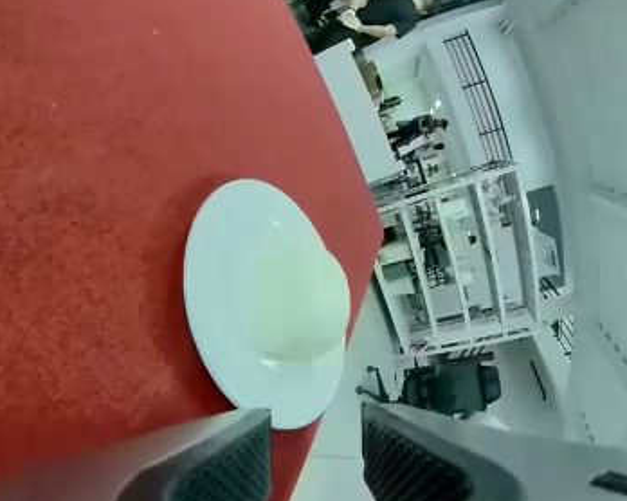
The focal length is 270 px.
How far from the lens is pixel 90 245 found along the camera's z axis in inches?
2.90

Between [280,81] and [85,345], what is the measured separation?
0.965 feet

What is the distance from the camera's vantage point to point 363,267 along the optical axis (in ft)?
1.080

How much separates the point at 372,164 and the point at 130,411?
2.163 feet

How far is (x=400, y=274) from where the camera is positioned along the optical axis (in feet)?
8.859

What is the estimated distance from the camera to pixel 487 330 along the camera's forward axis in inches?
106.52

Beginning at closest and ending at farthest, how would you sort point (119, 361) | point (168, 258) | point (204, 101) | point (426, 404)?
point (119, 361)
point (168, 258)
point (204, 101)
point (426, 404)

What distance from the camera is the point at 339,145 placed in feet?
1.324

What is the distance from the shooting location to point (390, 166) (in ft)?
2.094

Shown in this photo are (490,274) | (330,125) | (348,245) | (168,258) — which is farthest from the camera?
(490,274)

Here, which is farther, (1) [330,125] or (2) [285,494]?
(1) [330,125]

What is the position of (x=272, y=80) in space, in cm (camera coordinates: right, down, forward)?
(-4.0, -17.1, 25.2)

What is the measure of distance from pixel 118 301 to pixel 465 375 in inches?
91.08

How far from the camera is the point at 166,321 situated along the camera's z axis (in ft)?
0.298

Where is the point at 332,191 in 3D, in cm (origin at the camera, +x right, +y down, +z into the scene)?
(2.1, -6.6, 30.6)

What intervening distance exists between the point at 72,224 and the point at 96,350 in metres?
0.040

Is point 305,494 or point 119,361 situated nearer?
point 119,361

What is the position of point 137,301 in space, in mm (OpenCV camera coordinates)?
(-60, 17, 83)

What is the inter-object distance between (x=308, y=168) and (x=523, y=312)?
3.432m

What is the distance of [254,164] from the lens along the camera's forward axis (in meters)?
0.178

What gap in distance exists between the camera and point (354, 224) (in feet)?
1.139

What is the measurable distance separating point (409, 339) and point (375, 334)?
825 mm
